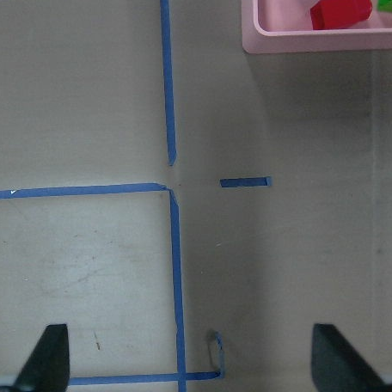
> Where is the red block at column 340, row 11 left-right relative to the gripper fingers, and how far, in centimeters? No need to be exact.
right: 18 centimeters
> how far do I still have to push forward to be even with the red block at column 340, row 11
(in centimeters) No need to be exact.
around 29 centimeters
